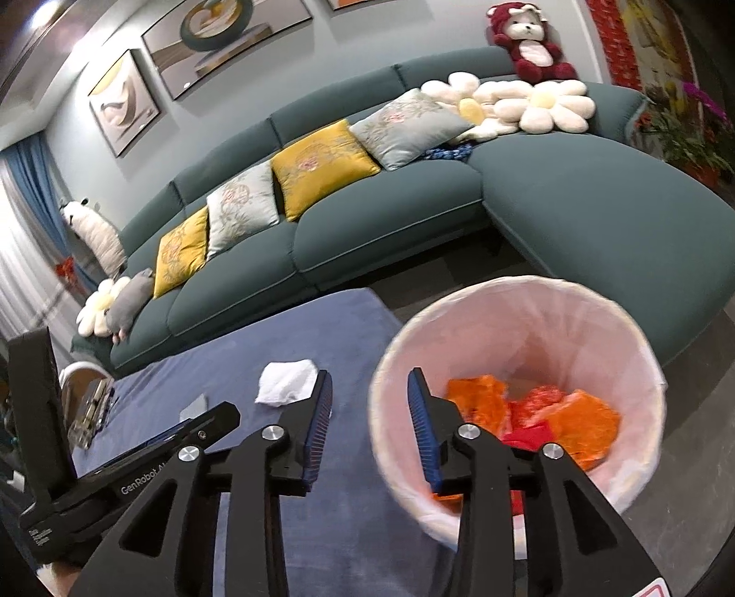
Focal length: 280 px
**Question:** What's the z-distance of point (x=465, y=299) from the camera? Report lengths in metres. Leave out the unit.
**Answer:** 0.274

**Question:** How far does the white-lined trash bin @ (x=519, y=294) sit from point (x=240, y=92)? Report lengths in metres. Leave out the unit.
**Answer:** 1.745

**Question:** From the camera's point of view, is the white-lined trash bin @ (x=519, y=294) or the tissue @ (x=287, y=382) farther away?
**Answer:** tissue

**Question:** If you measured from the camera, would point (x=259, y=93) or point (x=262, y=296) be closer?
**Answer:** point (x=262, y=296)

